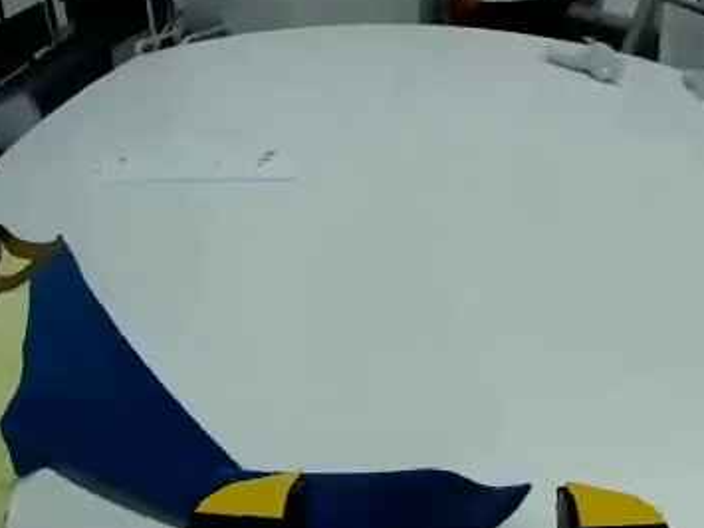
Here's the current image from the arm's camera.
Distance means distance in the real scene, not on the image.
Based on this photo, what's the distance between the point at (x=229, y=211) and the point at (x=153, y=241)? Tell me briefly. I get 6.6cm.
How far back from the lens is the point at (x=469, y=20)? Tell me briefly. Somewhere near 103.3cm.
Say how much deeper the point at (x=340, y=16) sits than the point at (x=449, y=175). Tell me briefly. The gap is 188.7cm.
